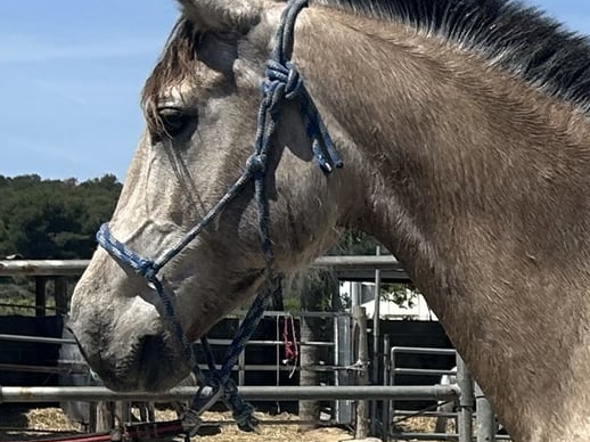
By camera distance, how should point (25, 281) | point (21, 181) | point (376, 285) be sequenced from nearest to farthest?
point (376, 285) < point (25, 281) < point (21, 181)

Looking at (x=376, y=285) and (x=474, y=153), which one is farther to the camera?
(x=376, y=285)

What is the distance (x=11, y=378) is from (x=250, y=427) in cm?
1084

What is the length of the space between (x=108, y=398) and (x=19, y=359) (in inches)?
382

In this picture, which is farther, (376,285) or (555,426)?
(376,285)

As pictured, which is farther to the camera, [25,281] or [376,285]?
[25,281]

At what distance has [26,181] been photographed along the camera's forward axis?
24.2 meters

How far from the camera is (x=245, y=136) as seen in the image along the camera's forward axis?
7.09 feet

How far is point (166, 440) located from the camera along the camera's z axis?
1147 centimetres

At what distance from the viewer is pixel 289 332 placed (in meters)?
13.7

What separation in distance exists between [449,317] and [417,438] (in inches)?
421

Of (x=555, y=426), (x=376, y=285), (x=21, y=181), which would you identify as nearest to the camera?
(x=555, y=426)

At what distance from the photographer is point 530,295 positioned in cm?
199

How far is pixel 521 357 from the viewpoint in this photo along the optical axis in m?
1.99

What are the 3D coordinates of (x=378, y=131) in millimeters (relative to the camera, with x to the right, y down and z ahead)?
(183, -195, 2146)

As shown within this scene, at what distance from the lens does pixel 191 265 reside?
7.10 ft

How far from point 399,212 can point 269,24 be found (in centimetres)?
51

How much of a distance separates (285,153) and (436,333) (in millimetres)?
11968

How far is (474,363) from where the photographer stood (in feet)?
6.81

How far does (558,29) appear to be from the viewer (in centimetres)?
220

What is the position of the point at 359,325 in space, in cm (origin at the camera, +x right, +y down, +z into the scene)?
(80, 129, 1225)

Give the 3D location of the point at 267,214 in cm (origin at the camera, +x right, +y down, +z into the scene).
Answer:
(-6, -1, 215)

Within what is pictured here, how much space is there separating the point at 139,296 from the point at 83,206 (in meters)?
22.7
